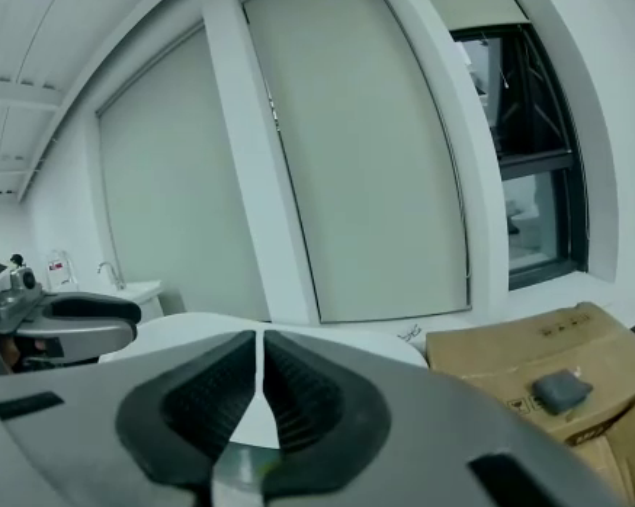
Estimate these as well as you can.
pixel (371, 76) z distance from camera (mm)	857
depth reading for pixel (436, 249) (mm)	1030
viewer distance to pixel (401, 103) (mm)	876
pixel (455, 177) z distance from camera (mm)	919
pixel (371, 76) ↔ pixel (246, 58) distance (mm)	619
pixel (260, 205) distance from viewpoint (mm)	968
